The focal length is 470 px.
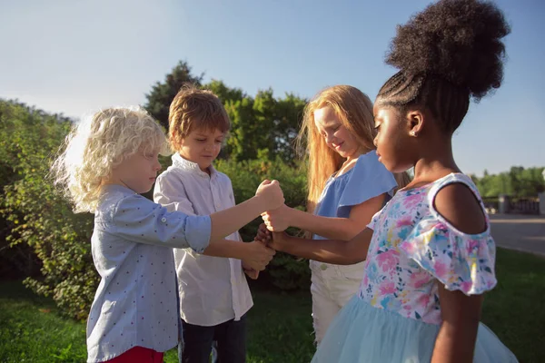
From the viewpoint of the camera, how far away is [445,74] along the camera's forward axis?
1434 millimetres

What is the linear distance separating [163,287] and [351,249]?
0.85 m

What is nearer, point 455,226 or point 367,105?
point 455,226

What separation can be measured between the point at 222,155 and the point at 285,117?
3522 mm

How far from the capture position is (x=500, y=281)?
7.88m

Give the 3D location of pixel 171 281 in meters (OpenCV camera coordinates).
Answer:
(-0.45, 0.45, 2.11)

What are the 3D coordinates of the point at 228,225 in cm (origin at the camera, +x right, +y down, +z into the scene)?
(-19, 19, 200)

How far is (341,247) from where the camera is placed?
7.15 ft

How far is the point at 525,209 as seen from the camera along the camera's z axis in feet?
111

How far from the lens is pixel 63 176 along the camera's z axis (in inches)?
86.6

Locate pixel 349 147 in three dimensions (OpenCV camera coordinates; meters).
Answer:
(0.41, -0.18, 2.53)

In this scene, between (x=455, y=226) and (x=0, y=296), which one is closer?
(x=455, y=226)

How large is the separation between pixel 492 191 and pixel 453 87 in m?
60.1

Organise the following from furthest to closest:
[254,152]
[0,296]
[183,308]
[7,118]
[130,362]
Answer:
[254,152] → [7,118] → [0,296] → [183,308] → [130,362]

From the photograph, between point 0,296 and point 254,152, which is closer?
point 0,296

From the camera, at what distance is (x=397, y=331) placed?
1440 mm

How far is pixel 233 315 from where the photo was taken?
2.51 metres

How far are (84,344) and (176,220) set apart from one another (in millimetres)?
3251

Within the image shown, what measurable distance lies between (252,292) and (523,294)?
397cm

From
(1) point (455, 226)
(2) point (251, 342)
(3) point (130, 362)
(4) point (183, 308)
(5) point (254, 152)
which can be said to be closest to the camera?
(1) point (455, 226)

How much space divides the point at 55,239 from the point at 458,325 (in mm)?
5312

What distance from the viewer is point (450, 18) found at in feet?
4.67

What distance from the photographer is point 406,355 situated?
140 centimetres
